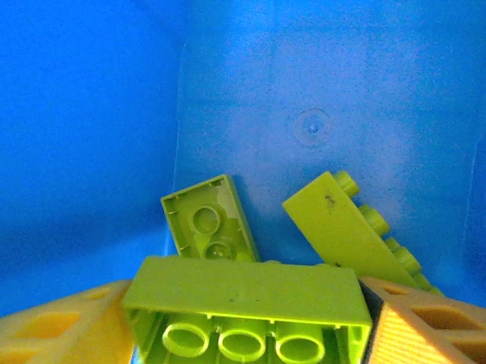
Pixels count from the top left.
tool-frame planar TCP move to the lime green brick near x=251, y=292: 0.2 centimetres to the right; 1.4 centimetres up
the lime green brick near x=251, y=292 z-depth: 7.6 centimetres
